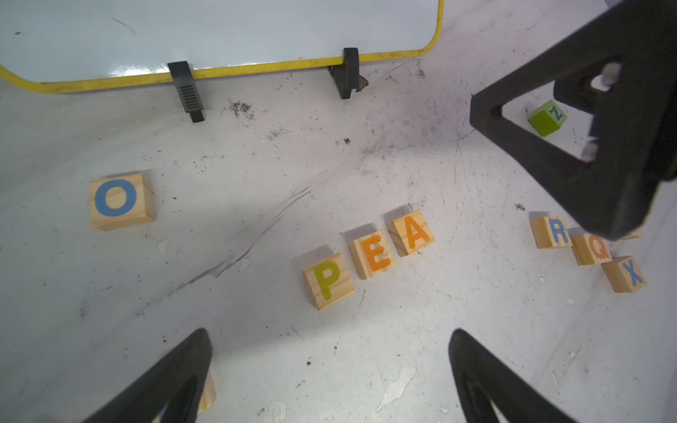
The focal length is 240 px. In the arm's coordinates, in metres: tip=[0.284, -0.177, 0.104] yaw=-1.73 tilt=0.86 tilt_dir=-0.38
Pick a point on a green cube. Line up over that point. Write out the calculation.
Green cube: at (548, 118)
Where the gripper would land: (304, 326)
Error right in the image ≈ 0.288 m
Error up in the image ≈ 0.211 m
Image right, in the arm's axes = (cos(yaw), sin(yaw)) = (cos(-1.73), sin(-1.73)) = (-0.159, -0.987)
Image up, in the arm's axes = (-sin(yaw), cos(yaw)) = (0.987, -0.159)
Move = error right × image right + error up × image up = 0.288 × (-0.159, -0.987) + 0.211 × (0.987, -0.159) = (0.162, -0.318) m
New position = tip + move = (0.284, -0.177) + (0.162, -0.318) = (0.446, -0.495) m
Distance to move = √(0.162² + (-0.318)²) = 0.357 m
Lined up to begin with (within 0.02 m)? 0.357 ≥ 0.02, so no
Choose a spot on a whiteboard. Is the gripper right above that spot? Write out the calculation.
Whiteboard: at (67, 40)
Where the gripper would land: (304, 326)
Error right in the image ≈ -0.165 m
Error up in the image ≈ 0.164 m
Image right, in the arm's axes = (cos(yaw), sin(yaw)) = (cos(-1.73), sin(-1.73)) = (-0.159, -0.987)
Image up, in the arm's axes = (-sin(yaw), cos(yaw)) = (0.987, -0.159)
Move = error right × image right + error up × image up = -0.165 × (-0.159, -0.987) + 0.164 × (0.987, -0.159) = (0.188, 0.137) m
New position = tip + move = (0.284, -0.177) + (0.188, 0.137) = (0.472, -0.040) m
Distance to move = √(0.188² + 0.137²) = 0.233 m
Lined up (within 0.02 m)? 0.233 ≥ 0.02, so no
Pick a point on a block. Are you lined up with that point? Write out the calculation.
Block: at (121, 197)
Where the gripper would land: (304, 326)
Error right in the image ≈ -0.126 m
Error up in the image ≈ 0.077 m
Image right, in the arm's axes = (cos(yaw), sin(yaw)) = (cos(-1.73), sin(-1.73)) = (-0.159, -0.987)
Image up, in the arm's axes = (-sin(yaw), cos(yaw)) = (0.987, -0.159)
Move = error right × image right + error up × image up = -0.126 × (-0.159, -0.987) + 0.077 × (0.987, -0.159) = (0.096, 0.112) m
New position = tip + move = (0.284, -0.177) + (0.096, 0.112) = (0.380, -0.065) m
Distance to move = √(0.096² + 0.112²) = 0.148 m
Lined up (within 0.02 m)? 0.148 ≥ 0.02, so no
